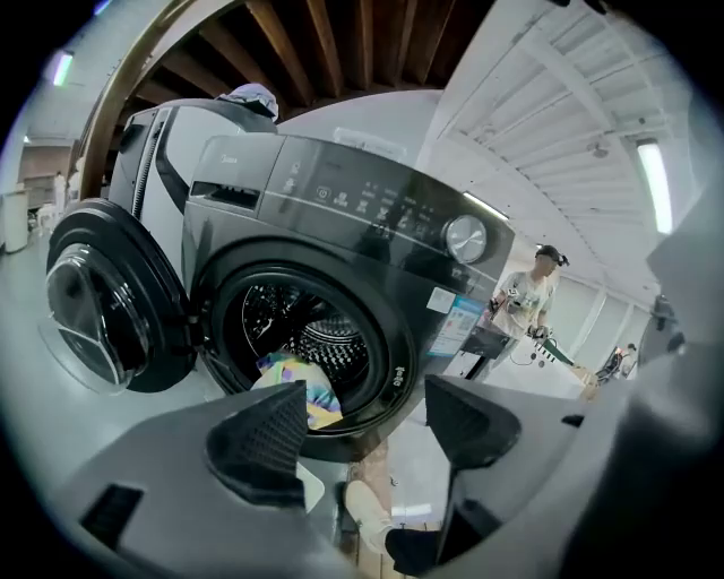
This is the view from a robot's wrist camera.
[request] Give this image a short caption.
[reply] Gripper at an open washing machine
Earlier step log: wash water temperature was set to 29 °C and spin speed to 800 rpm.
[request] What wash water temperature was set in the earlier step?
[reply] The wash water temperature was set to 29 °C.
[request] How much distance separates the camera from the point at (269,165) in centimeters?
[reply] 19.4 cm
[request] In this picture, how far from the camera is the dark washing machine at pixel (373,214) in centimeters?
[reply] 20.9 cm
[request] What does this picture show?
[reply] A fisheye view past two dark gripper fingers shows a front-loading washing machine with its door open and a colourful cloth hanging out of the drum.
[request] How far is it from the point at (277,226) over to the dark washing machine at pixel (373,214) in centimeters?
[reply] 13.5 cm
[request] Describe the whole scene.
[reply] A dark front-loader with a silver dial stands open in a bright indoor space, with a multicoloured cloth at the drum's opening and gripper fingers in the foreground. Wooden stairs rise behind it, and a person in a cap and light T-shirt stands to the right. A light-coloured shoe is visible at the bottom, and strip lights hang from the white ceiling.
